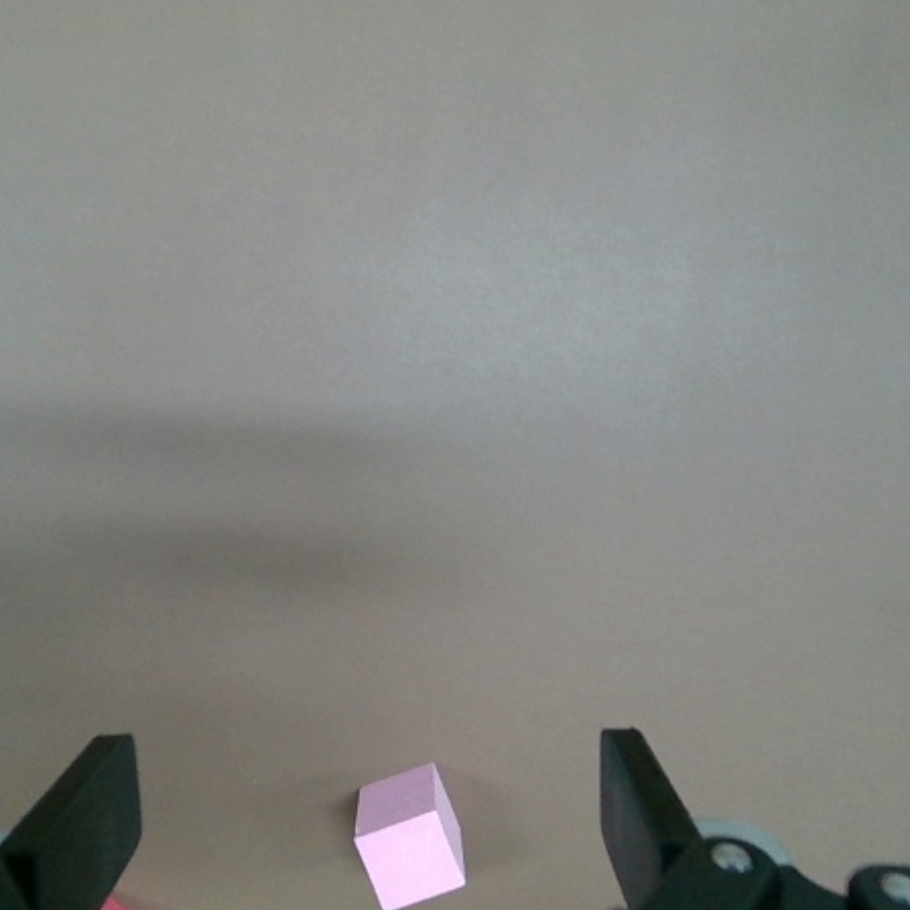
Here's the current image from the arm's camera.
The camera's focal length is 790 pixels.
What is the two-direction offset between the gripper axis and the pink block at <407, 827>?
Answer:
0.3 centimetres right, then 23.2 centimetres down
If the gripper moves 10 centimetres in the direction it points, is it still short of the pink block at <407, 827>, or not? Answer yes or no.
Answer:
yes
